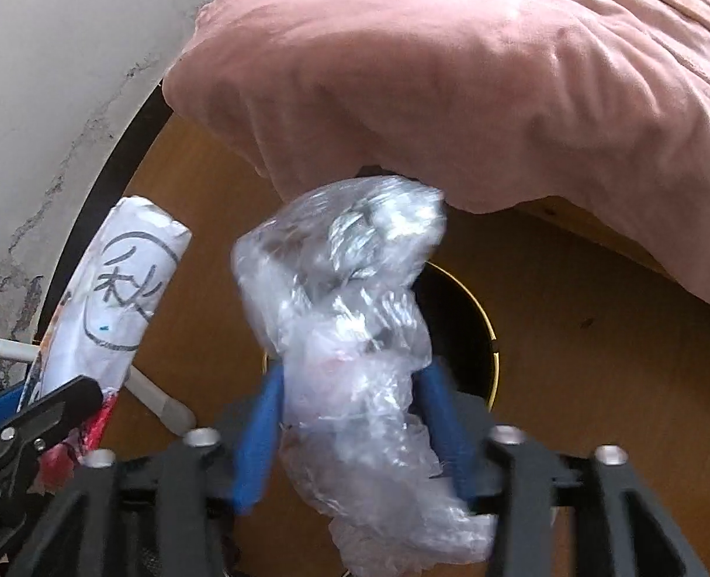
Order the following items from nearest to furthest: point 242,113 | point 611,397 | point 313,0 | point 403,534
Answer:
point 403,534
point 313,0
point 242,113
point 611,397

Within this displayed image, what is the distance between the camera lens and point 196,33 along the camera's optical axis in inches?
11.33

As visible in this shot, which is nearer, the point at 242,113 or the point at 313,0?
the point at 313,0

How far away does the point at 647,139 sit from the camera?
0.178 meters

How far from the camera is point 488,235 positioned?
598 mm

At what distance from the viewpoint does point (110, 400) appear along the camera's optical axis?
0.128 meters

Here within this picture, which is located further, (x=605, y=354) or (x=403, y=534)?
(x=605, y=354)

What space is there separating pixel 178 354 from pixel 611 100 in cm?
78.2

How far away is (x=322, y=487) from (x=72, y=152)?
0.964 meters

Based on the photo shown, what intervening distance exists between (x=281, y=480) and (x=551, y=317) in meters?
0.555

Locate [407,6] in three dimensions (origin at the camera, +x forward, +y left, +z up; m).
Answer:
(0.210, -0.040, 0.216)

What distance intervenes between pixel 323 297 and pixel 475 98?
0.188m

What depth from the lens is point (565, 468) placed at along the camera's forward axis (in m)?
0.066

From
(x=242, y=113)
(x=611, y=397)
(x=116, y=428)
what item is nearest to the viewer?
(x=242, y=113)

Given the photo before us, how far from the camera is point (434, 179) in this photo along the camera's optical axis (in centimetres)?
33.5

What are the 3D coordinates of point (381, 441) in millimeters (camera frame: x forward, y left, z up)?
(98, -8, -44)

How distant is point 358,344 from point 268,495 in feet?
1.995

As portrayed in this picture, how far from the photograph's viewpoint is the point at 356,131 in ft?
0.970

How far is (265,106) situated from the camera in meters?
0.278

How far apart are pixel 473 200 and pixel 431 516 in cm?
31.1

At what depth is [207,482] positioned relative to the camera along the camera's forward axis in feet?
0.211

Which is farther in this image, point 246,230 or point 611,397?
point 246,230

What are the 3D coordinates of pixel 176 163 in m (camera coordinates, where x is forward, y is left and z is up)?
(0.798, 0.459, 0.317)
